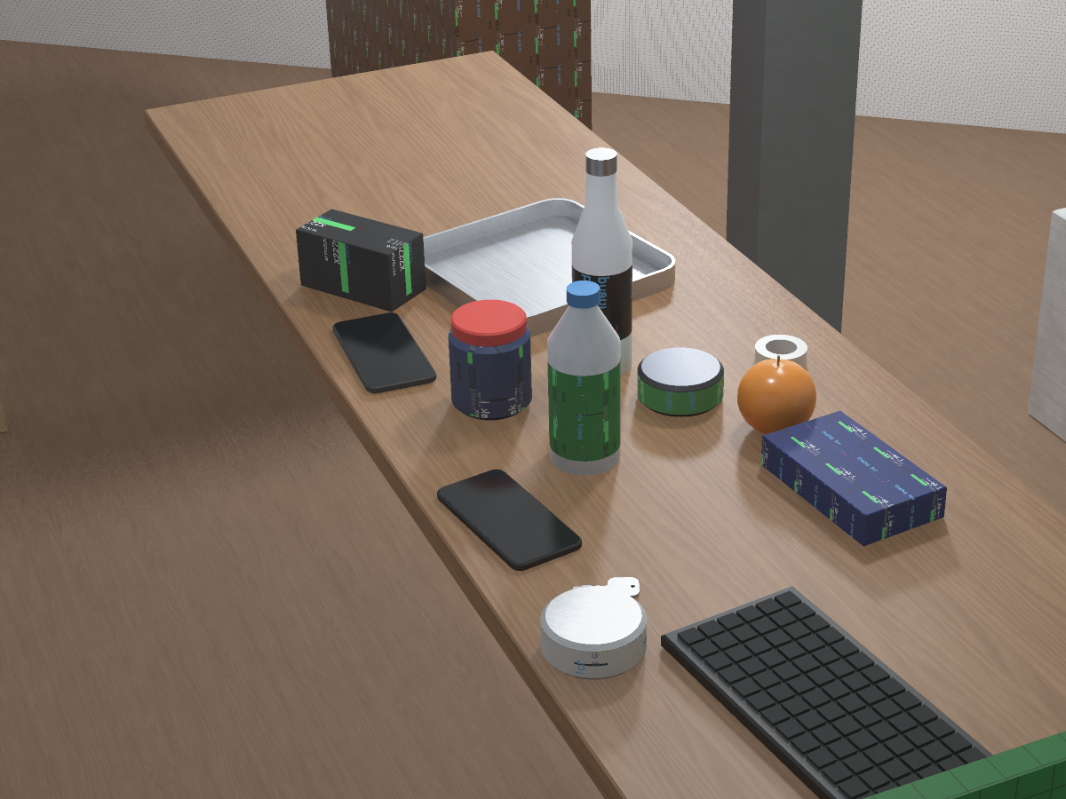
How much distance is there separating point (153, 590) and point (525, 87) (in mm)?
1029

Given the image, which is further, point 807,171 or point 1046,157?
point 1046,157

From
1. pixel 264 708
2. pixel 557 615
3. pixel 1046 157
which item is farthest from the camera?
pixel 1046 157

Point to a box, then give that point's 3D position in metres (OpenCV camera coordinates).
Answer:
(853, 478), at (0.284, 0.070, 1.692)

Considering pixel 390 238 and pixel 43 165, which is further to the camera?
pixel 43 165

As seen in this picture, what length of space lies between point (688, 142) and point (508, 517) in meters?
2.989

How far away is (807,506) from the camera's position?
1714 mm

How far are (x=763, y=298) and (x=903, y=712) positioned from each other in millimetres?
714

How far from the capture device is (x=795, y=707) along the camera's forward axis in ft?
4.746

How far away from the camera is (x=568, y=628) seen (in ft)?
4.951

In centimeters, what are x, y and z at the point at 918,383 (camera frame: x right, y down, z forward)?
(71.6, -2.9, 354.5)

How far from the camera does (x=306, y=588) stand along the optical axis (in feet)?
9.950

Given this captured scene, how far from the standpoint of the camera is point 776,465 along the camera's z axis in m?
1.749

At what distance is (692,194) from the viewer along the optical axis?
430.7 cm

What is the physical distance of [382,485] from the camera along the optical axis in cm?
328.9

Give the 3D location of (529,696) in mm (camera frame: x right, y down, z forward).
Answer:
(-5, 434, 2786)

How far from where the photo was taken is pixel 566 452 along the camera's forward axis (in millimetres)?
1761

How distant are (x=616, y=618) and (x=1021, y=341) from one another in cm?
234.7
